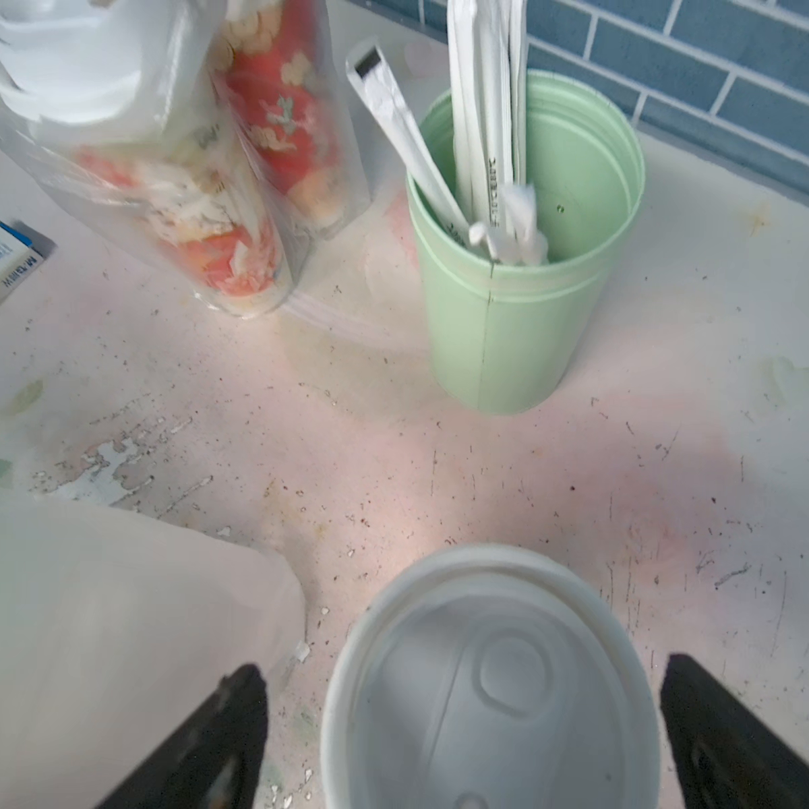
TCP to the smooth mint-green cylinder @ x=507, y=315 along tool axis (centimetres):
15
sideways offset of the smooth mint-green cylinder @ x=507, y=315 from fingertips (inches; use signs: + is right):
1
